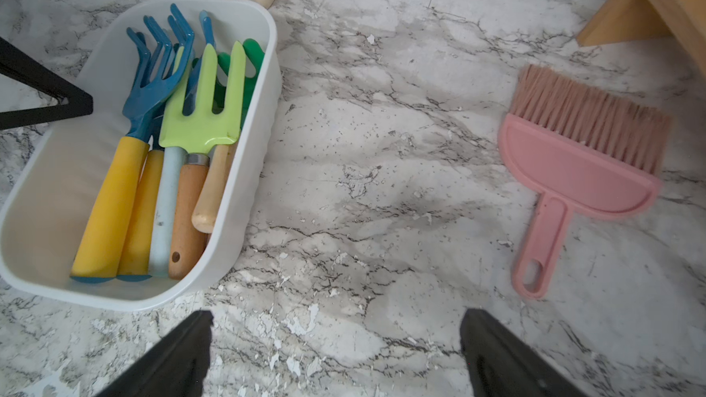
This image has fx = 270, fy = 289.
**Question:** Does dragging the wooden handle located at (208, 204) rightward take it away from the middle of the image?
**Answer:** no

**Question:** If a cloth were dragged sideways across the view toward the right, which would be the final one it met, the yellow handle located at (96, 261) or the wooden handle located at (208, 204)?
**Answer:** the wooden handle

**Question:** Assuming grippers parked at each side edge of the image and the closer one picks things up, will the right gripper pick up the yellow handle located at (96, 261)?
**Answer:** no

